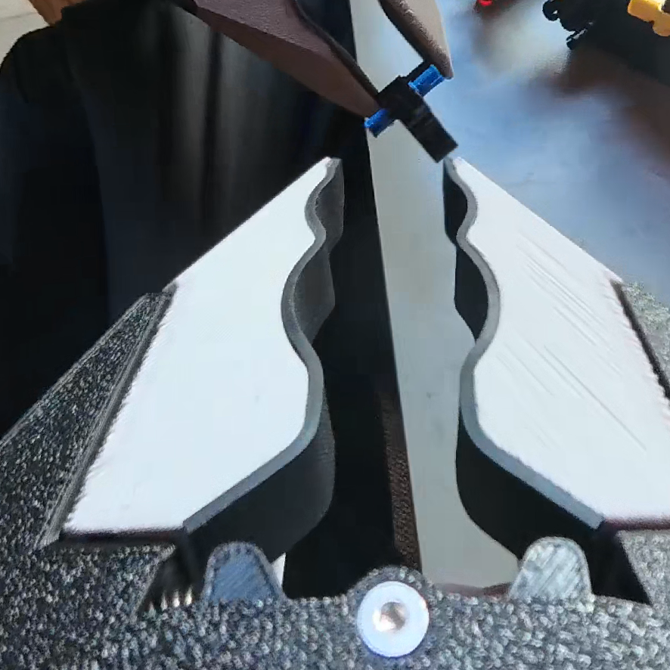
(1) whats closer to the camera the spot at pixel (177, 613) or the spot at pixel (97, 244)
Reply in plain English.
Solution: The spot at pixel (177, 613), I think.
(2) Say how far the spot at pixel (177, 613) is from the spot at pixel (97, 244). Reply in plain English.
Solution: I get 250 millimeters.
(3) From where this photo was taken, how far away is the spot at pixel (639, 600)? Reply in plain English.
Solution: Around 61 millimeters.
(4) Roughly how much farther back than the spot at pixel (29, 491) is the spot at pixel (619, 212)? Reply in plain English.
Solution: The spot at pixel (619, 212) is farther by 104 millimeters.
